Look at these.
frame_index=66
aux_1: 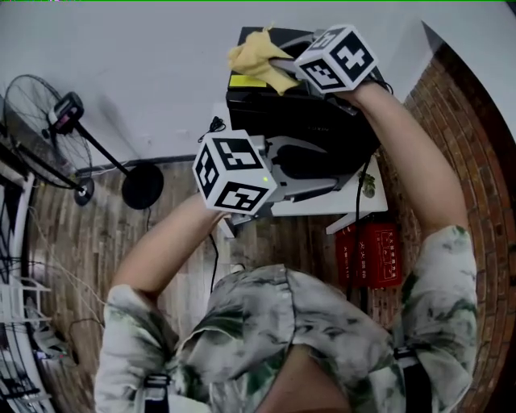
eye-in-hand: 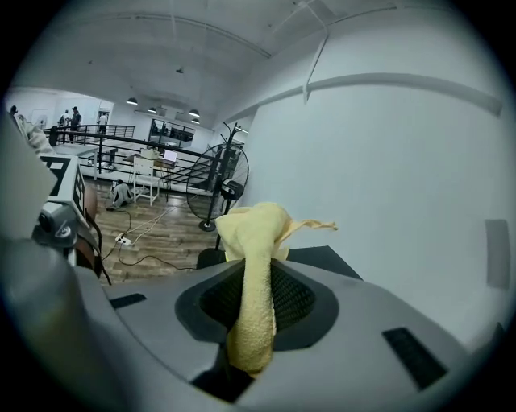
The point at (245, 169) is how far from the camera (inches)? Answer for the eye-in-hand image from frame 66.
59.1
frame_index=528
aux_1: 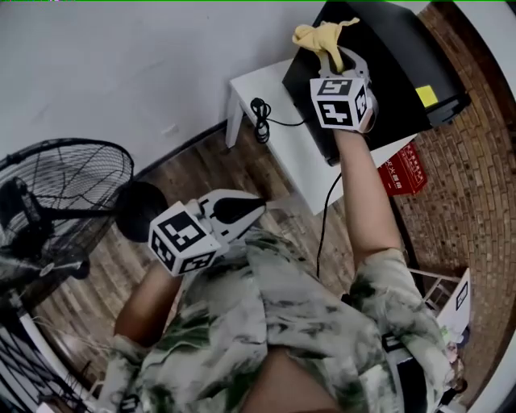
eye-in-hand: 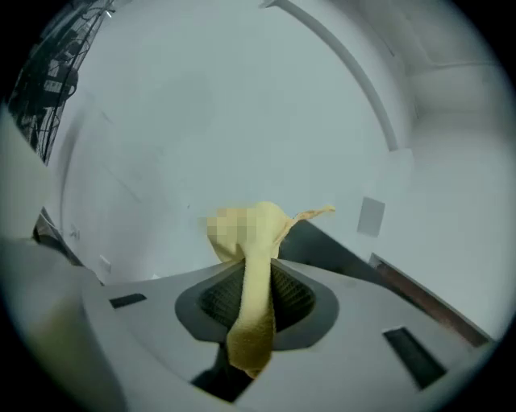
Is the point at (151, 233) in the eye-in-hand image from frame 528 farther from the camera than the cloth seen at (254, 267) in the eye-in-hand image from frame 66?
yep
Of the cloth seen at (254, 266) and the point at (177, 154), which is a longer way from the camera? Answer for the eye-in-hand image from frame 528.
point at (177, 154)
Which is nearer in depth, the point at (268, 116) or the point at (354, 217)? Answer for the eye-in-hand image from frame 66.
point at (354, 217)
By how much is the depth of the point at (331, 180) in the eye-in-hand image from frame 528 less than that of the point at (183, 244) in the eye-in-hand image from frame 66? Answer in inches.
37.0
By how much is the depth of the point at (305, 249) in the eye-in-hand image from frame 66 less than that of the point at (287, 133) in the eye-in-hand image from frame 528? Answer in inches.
4.2
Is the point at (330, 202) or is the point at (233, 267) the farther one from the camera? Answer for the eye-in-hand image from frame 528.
point at (330, 202)
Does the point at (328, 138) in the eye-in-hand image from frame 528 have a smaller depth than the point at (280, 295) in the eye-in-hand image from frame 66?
nope
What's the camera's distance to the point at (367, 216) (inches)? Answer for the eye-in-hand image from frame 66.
17.2
